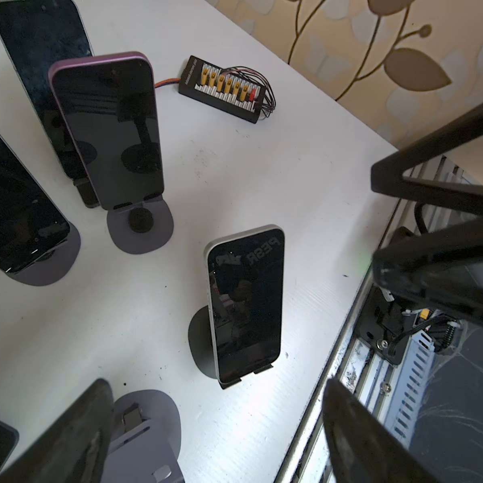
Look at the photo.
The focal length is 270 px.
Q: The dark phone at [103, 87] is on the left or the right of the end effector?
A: Left.
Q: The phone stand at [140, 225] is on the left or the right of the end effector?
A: Left.
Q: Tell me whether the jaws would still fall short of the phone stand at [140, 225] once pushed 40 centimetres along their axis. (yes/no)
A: No.
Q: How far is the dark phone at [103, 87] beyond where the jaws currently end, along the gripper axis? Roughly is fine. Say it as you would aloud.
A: Sixteen centimetres.
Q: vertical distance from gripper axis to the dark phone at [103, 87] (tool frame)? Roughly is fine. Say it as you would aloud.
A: Up by nine centimetres.
